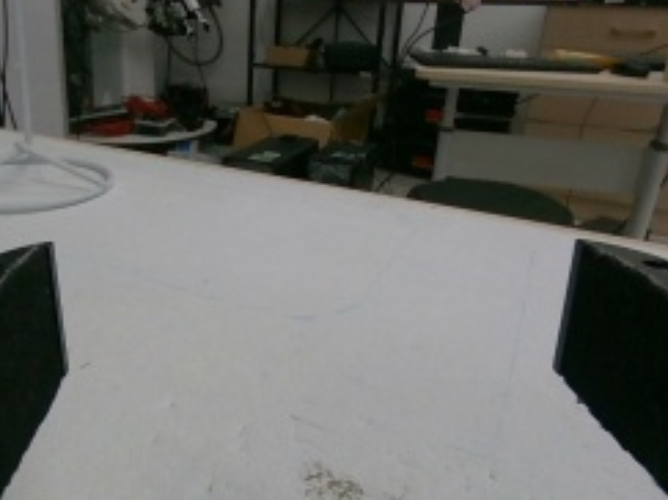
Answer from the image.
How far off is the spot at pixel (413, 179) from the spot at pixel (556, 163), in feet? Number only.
3
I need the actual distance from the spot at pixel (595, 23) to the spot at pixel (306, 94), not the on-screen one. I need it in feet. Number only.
5
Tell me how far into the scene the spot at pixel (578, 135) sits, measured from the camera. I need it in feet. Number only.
8
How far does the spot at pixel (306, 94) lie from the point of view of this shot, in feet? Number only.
11
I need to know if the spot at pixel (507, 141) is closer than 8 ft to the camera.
yep
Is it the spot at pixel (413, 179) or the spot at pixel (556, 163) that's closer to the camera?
spot at pixel (556, 163)
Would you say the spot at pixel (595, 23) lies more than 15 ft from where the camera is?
nope
